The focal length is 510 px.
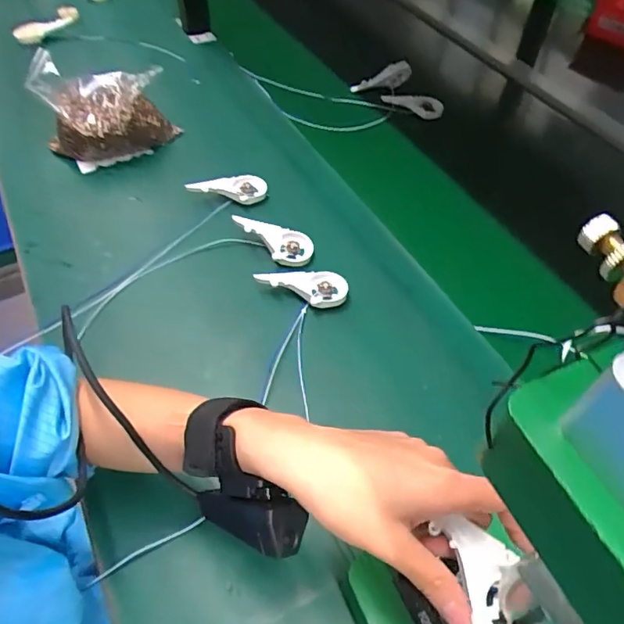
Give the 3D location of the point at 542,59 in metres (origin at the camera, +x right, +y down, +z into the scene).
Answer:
(0.559, -0.614, 1.241)

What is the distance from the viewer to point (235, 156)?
69.9cm

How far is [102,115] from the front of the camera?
661mm

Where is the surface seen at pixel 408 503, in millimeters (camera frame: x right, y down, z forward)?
(47, 93, 249)

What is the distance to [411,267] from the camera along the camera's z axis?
1.856ft

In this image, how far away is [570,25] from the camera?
1176 millimetres

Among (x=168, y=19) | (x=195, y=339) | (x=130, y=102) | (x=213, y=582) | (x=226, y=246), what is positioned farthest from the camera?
(x=168, y=19)

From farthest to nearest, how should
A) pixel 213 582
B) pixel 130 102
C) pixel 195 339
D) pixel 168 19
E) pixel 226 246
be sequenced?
1. pixel 168 19
2. pixel 130 102
3. pixel 226 246
4. pixel 195 339
5. pixel 213 582

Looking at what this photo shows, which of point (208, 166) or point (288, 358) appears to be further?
point (208, 166)

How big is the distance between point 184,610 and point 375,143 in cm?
65.6

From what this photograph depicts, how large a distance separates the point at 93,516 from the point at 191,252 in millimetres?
289

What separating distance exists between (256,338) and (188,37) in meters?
0.697

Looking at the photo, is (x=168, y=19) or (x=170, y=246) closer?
(x=170, y=246)

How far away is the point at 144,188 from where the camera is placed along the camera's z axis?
2.151ft

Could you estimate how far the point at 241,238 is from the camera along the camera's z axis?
0.580 m

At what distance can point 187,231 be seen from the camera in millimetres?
595

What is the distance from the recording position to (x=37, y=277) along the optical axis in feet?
1.845

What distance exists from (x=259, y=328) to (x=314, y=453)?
274mm

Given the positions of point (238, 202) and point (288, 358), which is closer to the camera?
point (288, 358)

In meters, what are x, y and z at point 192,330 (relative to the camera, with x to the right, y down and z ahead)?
(-0.124, 0.019, 0.532)

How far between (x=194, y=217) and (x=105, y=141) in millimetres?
177

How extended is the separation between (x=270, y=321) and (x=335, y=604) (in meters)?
0.264

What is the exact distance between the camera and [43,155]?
2.277 ft
